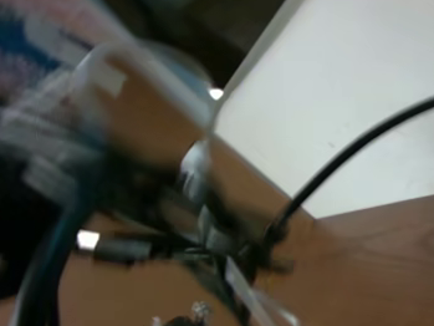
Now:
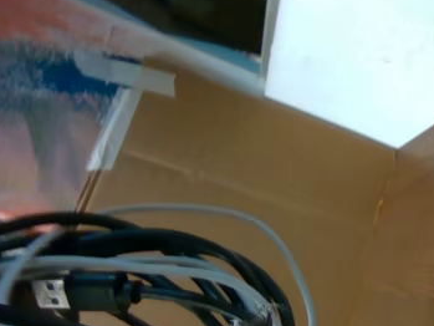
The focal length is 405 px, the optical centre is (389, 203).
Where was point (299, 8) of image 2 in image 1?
[273, 75]
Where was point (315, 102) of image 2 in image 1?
[255, 152]
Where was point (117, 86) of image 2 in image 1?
[61, 64]
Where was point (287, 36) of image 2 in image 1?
[253, 91]
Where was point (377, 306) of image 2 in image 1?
out of view
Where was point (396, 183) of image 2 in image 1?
[303, 250]
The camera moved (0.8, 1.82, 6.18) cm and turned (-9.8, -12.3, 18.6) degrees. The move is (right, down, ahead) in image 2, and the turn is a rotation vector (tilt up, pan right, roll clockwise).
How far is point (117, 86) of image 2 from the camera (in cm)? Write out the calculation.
Match in image 1: (61, 64)
Lens distortion: too large to triangulate
Depth by eye ≈ 85.5 cm
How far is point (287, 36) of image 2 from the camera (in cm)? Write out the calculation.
Match in image 1: (253, 91)
Lens distortion: small
With the camera's turn undone = (253, 91) rotated by (9.8, 12.3, -18.6) degrees = (300, 59)
Disparity in y = 59 − 36 = 23 px
Pixels from centre = 59 − 203 = -144 px
Depth = (focal length × move down − pixels from centre × move ahead) ÷ disparity = (405 × 1.82 − (-144) × 6.18) ÷ 23 = (737.1 − (-889.92)) ÷ 23 = 1627.02 ÷ 23 = 70.7 cm
